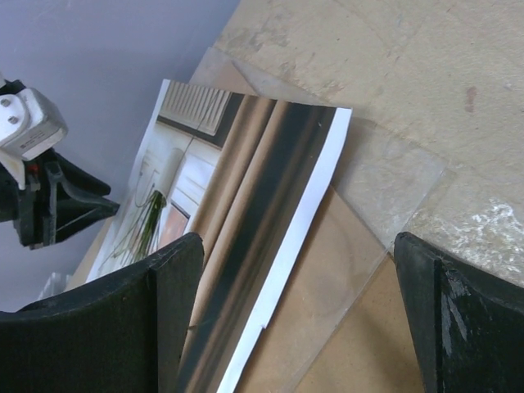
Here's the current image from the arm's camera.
**Question:** Align with the brown backing board near (x=333, y=270): left or right?
**Answer:** right

